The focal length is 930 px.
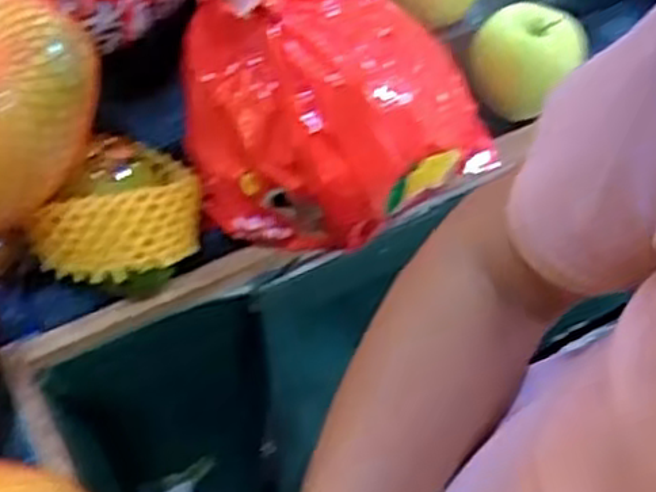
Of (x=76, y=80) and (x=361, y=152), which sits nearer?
(x=76, y=80)

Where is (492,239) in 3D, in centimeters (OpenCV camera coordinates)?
(8.2, -0.3, 46.2)

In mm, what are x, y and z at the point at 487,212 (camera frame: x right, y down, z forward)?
(80, -17, 465)

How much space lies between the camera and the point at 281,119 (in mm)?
593

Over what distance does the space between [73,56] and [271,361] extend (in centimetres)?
38.5

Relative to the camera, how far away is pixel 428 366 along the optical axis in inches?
18.35

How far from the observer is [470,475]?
0.487 metres

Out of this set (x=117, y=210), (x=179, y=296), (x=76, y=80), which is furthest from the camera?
(x=179, y=296)

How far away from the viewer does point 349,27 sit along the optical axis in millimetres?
598

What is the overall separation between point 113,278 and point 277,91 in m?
0.170

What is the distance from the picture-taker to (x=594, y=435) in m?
0.354

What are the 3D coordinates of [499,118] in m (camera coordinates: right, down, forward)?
(0.143, -0.106, 0.776)

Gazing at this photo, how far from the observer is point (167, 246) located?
2.102ft

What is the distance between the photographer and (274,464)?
1098 mm

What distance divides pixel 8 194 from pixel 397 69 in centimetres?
26.2

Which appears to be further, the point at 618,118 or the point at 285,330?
the point at 285,330

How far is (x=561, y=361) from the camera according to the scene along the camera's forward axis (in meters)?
0.509

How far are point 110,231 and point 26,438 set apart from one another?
0.490ft

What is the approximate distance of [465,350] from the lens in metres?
0.468

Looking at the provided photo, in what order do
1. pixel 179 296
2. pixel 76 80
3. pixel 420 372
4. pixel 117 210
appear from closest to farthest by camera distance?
pixel 420 372
pixel 76 80
pixel 117 210
pixel 179 296

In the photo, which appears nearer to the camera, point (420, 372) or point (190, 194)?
point (420, 372)

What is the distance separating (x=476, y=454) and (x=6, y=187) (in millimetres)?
317

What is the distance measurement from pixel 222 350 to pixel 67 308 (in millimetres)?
160
